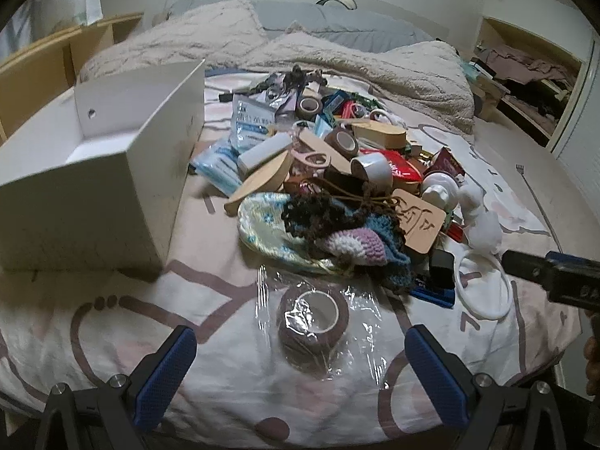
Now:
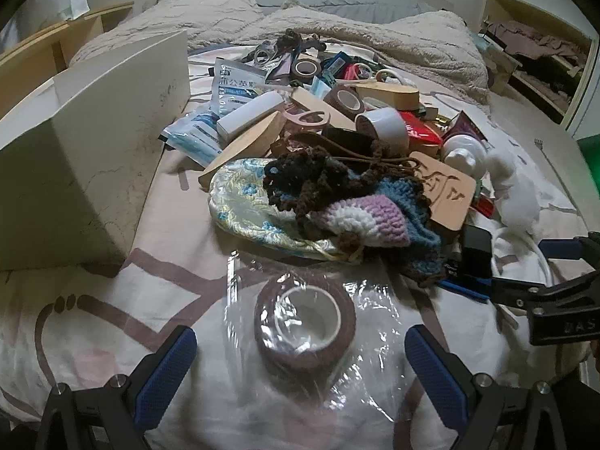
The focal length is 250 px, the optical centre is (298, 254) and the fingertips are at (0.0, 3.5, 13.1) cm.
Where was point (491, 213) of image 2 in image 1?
[460, 237]
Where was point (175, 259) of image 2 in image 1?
[210, 269]
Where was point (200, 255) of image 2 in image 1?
[230, 268]
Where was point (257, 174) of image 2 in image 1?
[274, 207]
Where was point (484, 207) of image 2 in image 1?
[454, 233]
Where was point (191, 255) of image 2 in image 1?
[223, 268]
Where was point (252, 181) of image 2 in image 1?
[270, 212]
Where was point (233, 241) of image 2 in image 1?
[257, 258]
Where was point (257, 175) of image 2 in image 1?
[274, 207]
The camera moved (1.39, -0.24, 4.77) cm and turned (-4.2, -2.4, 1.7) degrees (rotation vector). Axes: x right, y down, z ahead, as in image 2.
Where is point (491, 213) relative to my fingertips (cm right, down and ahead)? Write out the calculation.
Match in image 1: (460, 237)
Lens distortion: too large to triangulate
Estimated depth: about 14.9 cm
Right of the camera: about 15.0 cm
Down from the camera: about -3.2 cm
Offset = (right, down, depth) - fingertips = (15.0, -3.2, 14.9) - (0.0, 3.5, 13.1) = (15.0, -6.7, 1.8) cm
Would the fingertips close on that exact spot? no
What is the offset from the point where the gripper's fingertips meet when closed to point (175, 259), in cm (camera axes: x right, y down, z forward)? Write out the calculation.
Match in image 1: (210, 269)
Lens distortion: too large to triangulate
Estimated depth: about 13.6 cm
Right of the camera: about -7.3 cm
Down from the camera: about 0.2 cm
Offset = (right, down, depth) - fingertips = (-7.3, 0.2, 13.6) - (0.0, 3.5, 13.1) = (-7.3, -3.3, 0.5) cm
Would the fingertips close on that exact spot? no
